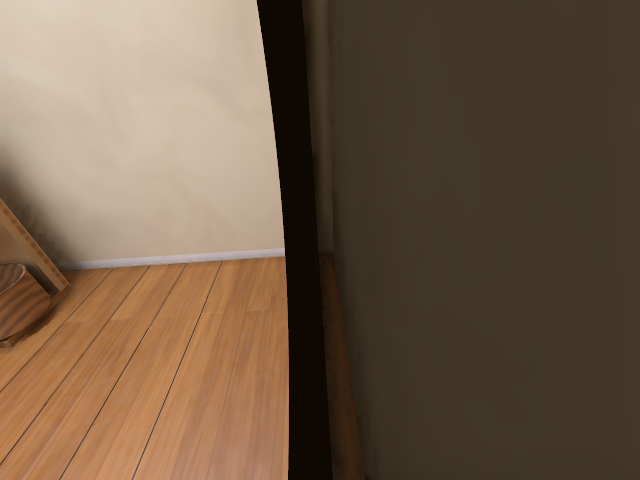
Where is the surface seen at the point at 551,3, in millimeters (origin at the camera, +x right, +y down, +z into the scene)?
(91, -93, 104)

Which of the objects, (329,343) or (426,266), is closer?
(426,266)

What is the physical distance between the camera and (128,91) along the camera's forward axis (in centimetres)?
119.1

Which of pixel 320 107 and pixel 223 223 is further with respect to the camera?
pixel 223 223

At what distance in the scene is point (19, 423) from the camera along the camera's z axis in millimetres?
996

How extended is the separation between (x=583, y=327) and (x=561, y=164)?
0.06 meters

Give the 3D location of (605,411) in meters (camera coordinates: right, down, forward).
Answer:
(0.101, 0.061, 0.093)

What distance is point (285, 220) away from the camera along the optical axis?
0.070 ft

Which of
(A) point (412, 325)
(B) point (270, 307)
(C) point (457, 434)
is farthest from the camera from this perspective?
(B) point (270, 307)

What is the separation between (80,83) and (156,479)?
5.198 ft

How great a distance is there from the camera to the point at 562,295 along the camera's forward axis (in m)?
0.11

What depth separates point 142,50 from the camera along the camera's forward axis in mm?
1110

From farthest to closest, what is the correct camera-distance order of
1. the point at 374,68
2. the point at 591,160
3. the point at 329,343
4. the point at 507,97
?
the point at 329,343 → the point at 374,68 → the point at 507,97 → the point at 591,160

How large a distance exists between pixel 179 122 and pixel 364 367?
1334 mm

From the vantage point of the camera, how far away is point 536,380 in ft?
0.40

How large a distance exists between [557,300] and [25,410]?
168.3 centimetres

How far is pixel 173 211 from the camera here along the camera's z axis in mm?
1539

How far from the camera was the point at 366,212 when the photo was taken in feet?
1.69

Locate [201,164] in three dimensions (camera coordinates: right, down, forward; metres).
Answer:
(-0.624, -0.398, 1.391)

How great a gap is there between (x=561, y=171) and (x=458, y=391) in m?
0.17

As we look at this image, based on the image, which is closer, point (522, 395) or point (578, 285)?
point (578, 285)

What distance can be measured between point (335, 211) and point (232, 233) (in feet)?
2.28

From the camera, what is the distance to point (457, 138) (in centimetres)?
17.7
